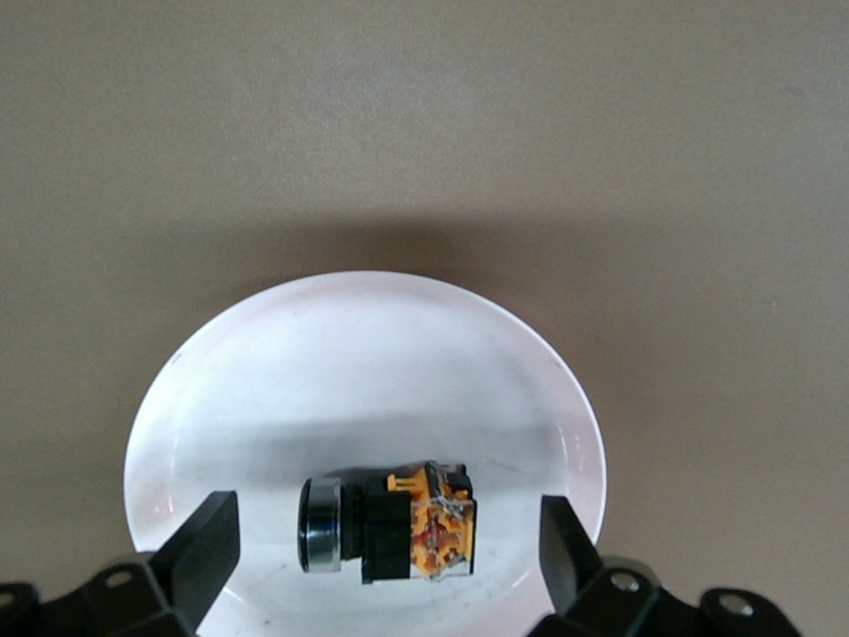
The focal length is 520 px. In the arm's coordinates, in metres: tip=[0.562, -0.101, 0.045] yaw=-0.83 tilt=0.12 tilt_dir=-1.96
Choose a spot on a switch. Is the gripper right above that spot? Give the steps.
Switch: at (385, 524)
Spot straight below the gripper: (394, 440)
Offset right in the picture ≈ -0.004 m
Offset up in the picture ≈ -0.021 m
Picture right, in the arm's axes = (cos(yaw), sin(yaw)) = (cos(-0.83), sin(-0.83)) = (0.675, -0.738)
Picture up, in the arm's axes = (-sin(yaw), cos(yaw)) = (0.738, 0.675)
Move = offset right * picture right + offset up * picture up = -0.004 * (0.675, -0.738) + (-0.021) * (0.738, 0.675) = (-0.018, -0.011) m
Goal = tip + move = (0.562, -0.101) + (-0.018, -0.011) = (0.544, -0.112) m
Distance to move = sqrt((-0.018)^2 + (-0.011)^2) = 0.021 m
Lined up (within 0.02 m)? 0.021 >= 0.02, so no
